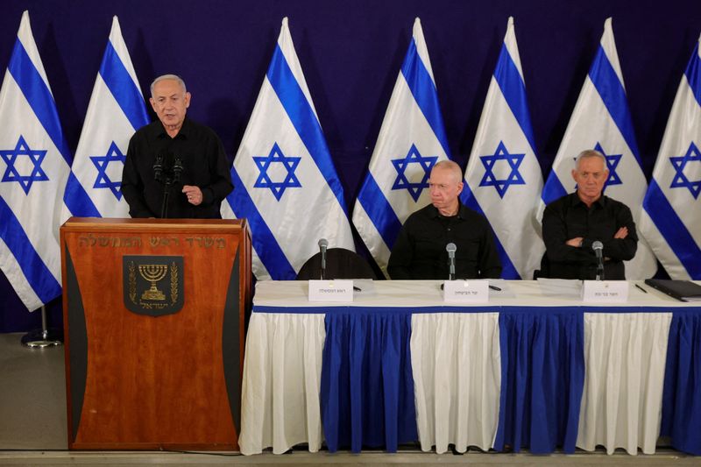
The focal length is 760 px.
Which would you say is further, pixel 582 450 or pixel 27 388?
pixel 27 388

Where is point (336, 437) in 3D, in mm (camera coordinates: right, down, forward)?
(-61, 916, 3416)

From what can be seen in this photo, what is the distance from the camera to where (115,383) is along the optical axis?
11.0ft

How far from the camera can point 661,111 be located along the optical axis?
5305mm

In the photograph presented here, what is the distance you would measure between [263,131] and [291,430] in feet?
6.93

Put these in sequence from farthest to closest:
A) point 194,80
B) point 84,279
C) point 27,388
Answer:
point 194,80, point 27,388, point 84,279

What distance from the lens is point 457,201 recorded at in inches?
170

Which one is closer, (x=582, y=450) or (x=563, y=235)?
(x=582, y=450)

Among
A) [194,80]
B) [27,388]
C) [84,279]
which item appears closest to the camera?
[84,279]

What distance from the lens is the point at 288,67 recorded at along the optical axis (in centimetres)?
483

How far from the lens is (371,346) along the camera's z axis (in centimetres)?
335

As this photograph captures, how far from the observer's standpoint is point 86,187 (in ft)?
15.6

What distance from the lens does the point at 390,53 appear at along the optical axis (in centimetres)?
511

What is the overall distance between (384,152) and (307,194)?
573 millimetres

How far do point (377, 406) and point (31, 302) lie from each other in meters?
2.64

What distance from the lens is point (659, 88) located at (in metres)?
5.27

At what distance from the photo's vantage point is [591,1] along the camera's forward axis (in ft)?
16.8

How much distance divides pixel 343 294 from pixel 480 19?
2619mm

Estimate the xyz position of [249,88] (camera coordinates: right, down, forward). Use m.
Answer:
(-0.68, -0.97, 5.09)

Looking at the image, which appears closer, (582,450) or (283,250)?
(582,450)

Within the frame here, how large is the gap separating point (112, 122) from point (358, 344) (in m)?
2.41

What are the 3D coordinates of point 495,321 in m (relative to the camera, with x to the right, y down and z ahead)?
(0.64, 0.39, 3.35)

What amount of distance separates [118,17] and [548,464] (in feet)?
12.3
